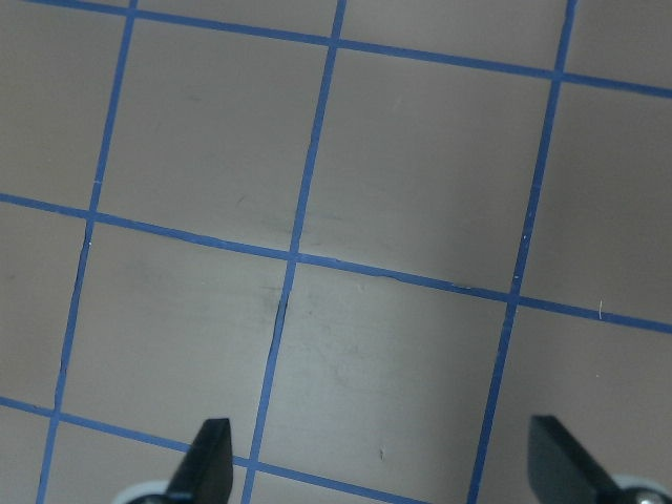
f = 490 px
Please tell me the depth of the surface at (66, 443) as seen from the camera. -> About 0.565 m.
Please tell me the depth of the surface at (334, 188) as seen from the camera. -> About 0.532 m.
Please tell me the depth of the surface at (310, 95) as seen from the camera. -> About 0.535 m.
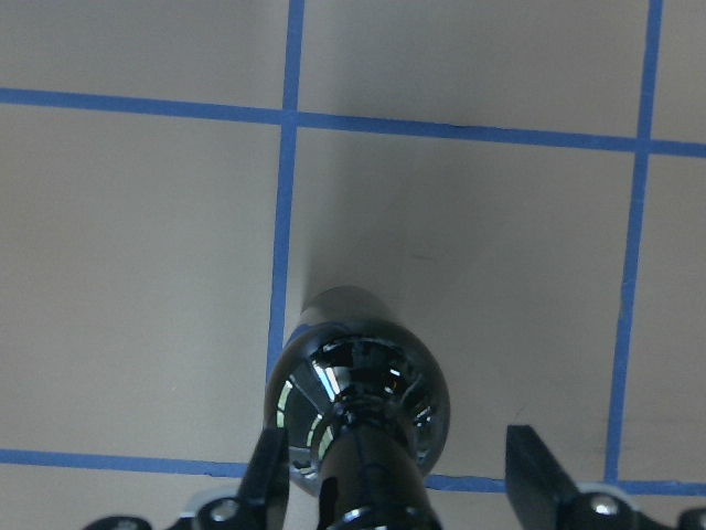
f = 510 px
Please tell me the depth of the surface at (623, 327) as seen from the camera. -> About 0.356 m.
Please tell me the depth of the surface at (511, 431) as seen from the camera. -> About 0.150 m.
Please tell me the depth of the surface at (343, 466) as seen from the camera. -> About 0.139 m.
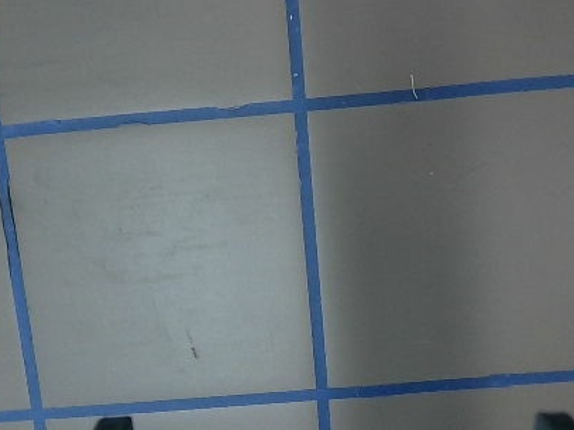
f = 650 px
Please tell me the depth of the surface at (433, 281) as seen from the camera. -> About 0.527 m.
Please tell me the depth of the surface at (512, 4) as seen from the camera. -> About 0.488 m.
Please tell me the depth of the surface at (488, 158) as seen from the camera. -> About 0.509 m.
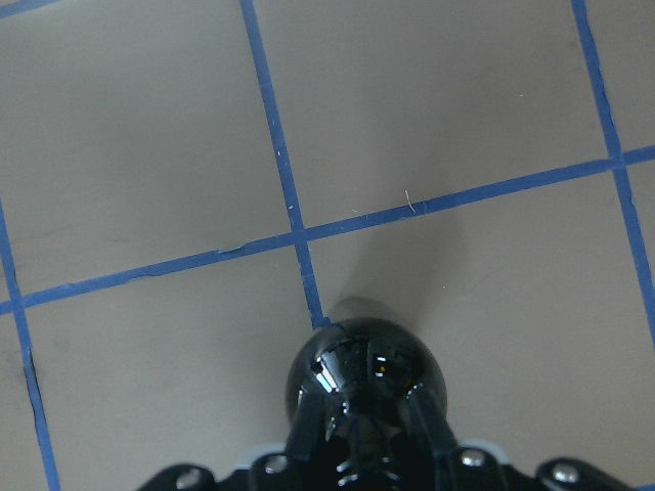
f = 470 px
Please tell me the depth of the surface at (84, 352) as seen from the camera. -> About 0.383 m.
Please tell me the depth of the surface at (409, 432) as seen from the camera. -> About 0.135 m.
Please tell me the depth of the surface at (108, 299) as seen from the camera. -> About 0.381 m.
